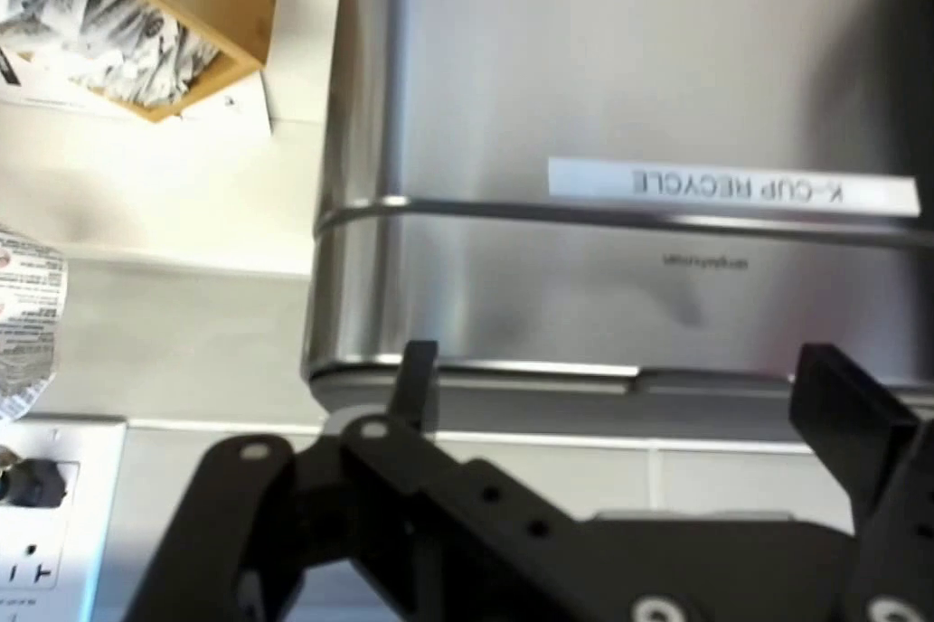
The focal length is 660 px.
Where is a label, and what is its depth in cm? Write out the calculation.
Location: (581, 177)
Edge pixels: (549, 177), (918, 197)
Apparent span = sqrt((918 - 549)**2 + (197 - 177)**2) = 370 px
Actual span ~ 11.9 cm
Distance from the camera = focal length * actual span / apparent span = 660 * 11.9 / 370 = 21.2 cm
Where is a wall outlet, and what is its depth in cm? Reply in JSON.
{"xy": [32, 552], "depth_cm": 36.2}
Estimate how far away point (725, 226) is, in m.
0.202
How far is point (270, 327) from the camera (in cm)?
42.3
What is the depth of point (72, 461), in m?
0.378
